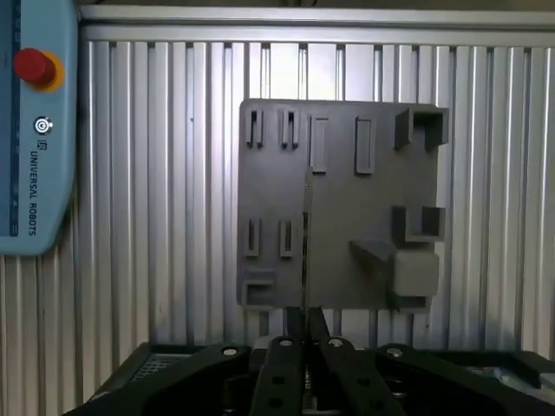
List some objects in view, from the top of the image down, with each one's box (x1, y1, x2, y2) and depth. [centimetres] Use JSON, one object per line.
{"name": "gray plastic block", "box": [238, 100, 447, 311], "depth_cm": 35.2}
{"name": "gray plastic block", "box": [241, 270, 276, 311], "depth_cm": 34.3}

